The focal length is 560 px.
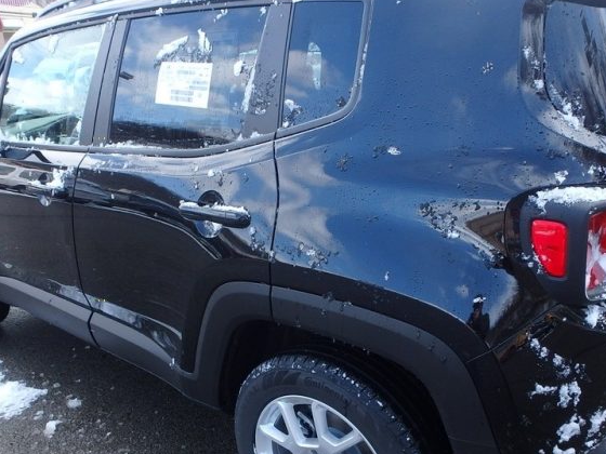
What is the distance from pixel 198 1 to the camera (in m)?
2.16

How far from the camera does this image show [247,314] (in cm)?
190

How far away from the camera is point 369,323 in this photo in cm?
159

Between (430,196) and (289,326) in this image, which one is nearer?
(430,196)

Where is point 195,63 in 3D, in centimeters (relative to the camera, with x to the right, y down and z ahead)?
(-41, -63, 217)

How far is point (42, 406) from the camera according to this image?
2955 millimetres

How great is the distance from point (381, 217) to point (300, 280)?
339 mm

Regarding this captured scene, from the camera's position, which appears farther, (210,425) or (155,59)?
(210,425)

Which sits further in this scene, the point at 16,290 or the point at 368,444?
the point at 16,290

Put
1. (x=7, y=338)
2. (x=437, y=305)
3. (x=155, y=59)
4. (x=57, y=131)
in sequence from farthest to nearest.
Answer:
(x=7, y=338)
(x=57, y=131)
(x=155, y=59)
(x=437, y=305)

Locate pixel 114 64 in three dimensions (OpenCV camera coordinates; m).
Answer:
(-0.82, -0.70, 2.45)

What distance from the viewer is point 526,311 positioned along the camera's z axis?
1.39 m

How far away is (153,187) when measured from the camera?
2.14 metres

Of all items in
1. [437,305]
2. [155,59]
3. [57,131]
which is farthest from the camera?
[57,131]

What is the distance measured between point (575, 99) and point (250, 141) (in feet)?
3.27

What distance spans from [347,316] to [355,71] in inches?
28.9

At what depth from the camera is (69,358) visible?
11.3ft

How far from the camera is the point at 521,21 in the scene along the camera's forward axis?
1.47m

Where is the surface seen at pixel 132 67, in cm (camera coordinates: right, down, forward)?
(-72, -67, 239)

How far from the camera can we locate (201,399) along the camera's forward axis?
2.18 metres

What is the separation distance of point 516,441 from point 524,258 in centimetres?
49

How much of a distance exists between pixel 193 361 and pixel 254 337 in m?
0.28

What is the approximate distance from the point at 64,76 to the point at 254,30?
1.29 m
